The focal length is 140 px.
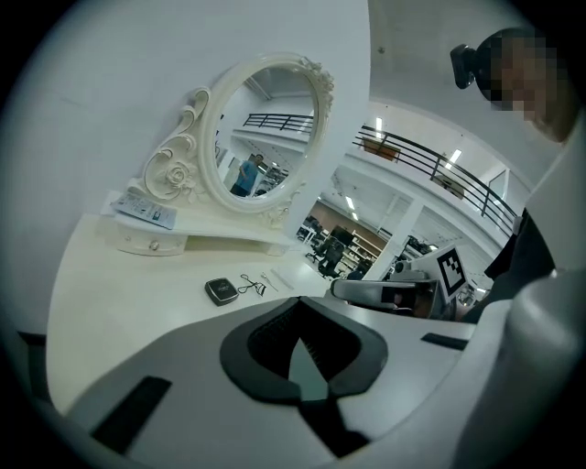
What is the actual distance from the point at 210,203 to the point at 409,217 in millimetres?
2994

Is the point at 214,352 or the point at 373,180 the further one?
the point at 373,180

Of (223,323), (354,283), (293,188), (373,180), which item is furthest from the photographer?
(373,180)

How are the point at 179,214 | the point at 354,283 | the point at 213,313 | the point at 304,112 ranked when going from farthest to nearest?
the point at 304,112 → the point at 179,214 → the point at 213,313 → the point at 354,283

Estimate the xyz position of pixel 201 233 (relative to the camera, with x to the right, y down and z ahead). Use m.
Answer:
(-0.251, 0.002, 0.335)

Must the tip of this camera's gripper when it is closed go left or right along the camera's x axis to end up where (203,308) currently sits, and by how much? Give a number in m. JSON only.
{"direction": "left", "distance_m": 0.199}

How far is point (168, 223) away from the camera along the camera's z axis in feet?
0.856

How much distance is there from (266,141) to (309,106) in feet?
6.039

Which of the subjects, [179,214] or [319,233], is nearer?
[179,214]

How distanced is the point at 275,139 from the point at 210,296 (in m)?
4.994

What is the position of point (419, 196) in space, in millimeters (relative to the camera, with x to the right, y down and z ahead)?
(2355, -675, 2036)

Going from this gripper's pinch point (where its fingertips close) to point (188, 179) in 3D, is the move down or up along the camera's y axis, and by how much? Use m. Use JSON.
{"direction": "up", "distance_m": 0.206}

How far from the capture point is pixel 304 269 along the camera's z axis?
76.8cm

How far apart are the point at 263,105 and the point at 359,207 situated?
5.406 m

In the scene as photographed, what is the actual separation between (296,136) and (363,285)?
4560 mm

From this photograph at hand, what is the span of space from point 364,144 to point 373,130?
461 millimetres

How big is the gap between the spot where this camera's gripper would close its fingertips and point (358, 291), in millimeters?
70

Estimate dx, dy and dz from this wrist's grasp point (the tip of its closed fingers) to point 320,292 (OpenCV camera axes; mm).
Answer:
(116, 231, 504)

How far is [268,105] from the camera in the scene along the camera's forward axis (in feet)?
13.745

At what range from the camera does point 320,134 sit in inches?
23.83

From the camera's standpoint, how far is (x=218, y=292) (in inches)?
11.08

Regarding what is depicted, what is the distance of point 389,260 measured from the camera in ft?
7.467

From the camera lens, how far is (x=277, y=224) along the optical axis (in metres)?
0.770

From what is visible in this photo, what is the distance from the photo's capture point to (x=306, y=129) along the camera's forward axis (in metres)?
3.798

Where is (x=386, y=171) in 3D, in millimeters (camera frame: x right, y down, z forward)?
(1835, -1206, 2327)

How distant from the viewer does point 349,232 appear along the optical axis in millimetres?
4900

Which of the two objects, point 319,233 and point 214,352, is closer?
point 214,352
